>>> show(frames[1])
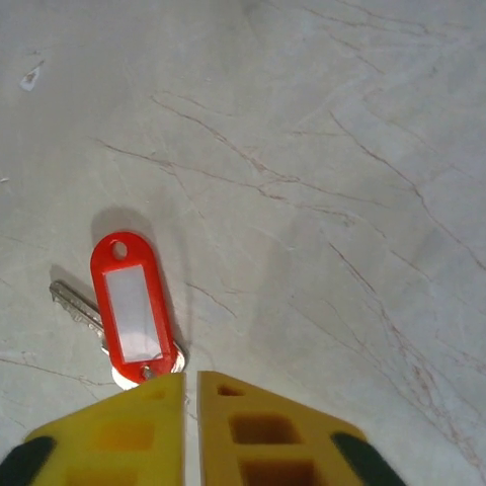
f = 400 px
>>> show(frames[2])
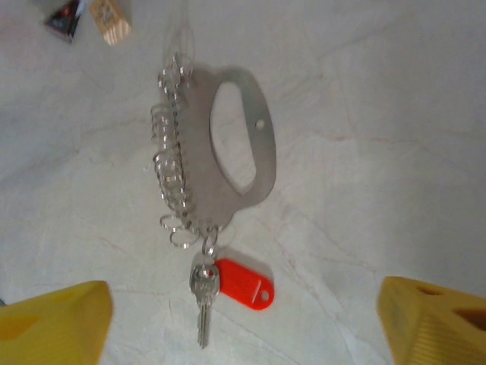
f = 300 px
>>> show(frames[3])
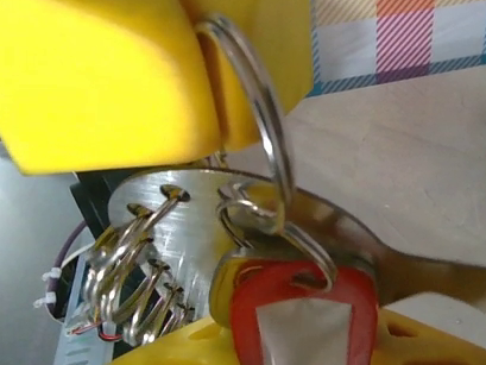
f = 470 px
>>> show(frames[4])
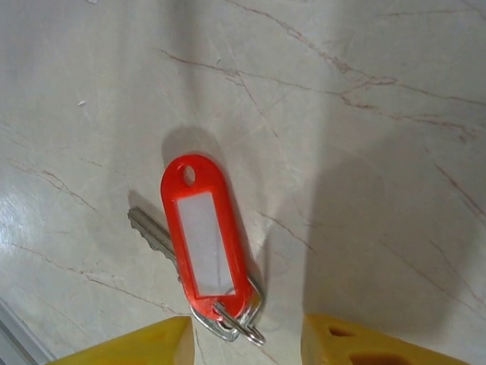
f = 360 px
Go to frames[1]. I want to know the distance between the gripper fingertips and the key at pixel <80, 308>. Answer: 57 millimetres.
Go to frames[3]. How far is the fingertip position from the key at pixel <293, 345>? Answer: 15 millimetres.
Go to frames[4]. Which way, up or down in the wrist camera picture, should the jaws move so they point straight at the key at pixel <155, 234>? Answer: Up.
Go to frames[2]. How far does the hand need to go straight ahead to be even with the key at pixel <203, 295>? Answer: 83 millimetres.
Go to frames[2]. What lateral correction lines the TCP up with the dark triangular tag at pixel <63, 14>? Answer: Left 217 millimetres.
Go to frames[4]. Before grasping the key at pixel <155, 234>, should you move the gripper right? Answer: Nope.
